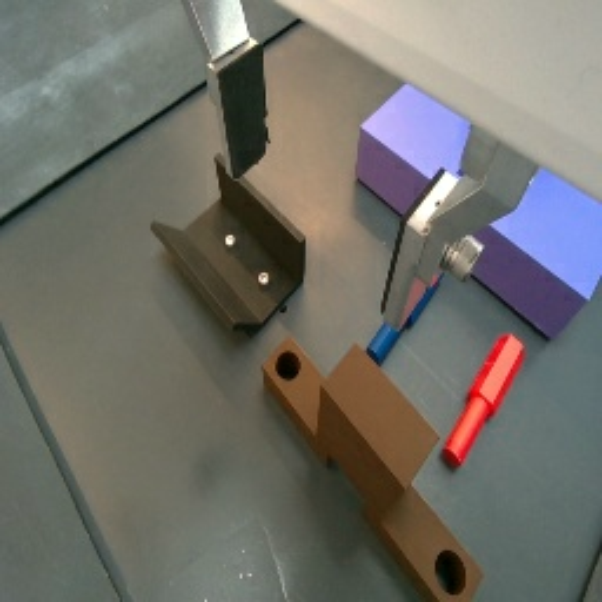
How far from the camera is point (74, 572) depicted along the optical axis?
0.236 meters

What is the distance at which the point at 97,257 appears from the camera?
14.57 inches

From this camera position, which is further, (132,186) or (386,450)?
(132,186)

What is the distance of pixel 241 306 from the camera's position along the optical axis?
0.326 m

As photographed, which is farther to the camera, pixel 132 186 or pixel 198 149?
pixel 198 149

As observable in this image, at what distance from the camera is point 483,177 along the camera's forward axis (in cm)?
9.0

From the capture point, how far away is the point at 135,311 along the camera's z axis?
0.343 metres

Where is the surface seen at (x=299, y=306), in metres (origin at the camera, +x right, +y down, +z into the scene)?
(0.005, 0.004, 0.345)

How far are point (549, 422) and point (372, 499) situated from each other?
0.174m

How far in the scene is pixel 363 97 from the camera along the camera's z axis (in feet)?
1.575

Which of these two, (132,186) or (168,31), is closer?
(132,186)

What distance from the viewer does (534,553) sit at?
0.845ft

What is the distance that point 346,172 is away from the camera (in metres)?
0.420

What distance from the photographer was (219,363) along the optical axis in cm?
32.1

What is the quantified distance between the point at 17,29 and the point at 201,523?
422 mm

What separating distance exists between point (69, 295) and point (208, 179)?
0.168 m

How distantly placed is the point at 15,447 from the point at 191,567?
14.5 centimetres

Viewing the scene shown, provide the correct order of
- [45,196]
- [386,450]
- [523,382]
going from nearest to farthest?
1. [386,450]
2. [523,382]
3. [45,196]

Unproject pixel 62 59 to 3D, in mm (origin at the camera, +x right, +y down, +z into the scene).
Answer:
(-259, -202, 406)

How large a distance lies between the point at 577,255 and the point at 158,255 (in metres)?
0.379

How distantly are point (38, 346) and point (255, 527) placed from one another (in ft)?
0.755

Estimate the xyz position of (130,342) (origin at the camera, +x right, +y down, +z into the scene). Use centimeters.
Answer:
(-14.8, 2.8, 32.9)

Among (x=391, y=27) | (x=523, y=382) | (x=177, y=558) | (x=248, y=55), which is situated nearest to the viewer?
(x=391, y=27)
